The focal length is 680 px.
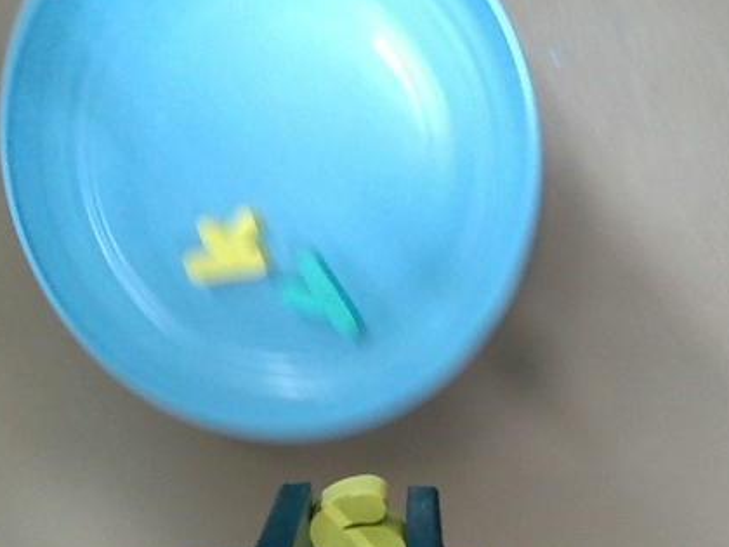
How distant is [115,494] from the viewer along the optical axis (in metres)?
0.31

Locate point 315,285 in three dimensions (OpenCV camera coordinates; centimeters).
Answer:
(-1.8, 0.4, 25.2)

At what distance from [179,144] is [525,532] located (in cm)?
20.3

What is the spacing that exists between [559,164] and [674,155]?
0.04 m

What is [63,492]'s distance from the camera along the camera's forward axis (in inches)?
12.43

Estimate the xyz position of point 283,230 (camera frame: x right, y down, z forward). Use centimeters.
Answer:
(-3.0, -1.6, 25.4)

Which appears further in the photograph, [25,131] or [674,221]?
[25,131]

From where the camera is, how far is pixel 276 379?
0.26m

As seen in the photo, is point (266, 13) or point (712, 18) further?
point (266, 13)

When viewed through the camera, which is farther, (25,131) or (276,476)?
(276,476)

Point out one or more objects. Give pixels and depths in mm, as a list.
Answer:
- blue plate (273,132): 247 mm

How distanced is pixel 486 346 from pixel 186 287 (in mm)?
119

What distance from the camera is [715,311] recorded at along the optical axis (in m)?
0.23

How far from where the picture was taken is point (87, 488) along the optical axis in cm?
31.2

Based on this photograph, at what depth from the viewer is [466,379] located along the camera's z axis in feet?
0.85

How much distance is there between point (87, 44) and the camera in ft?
0.82

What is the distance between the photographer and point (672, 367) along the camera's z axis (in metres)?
0.24

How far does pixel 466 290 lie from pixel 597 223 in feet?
0.17
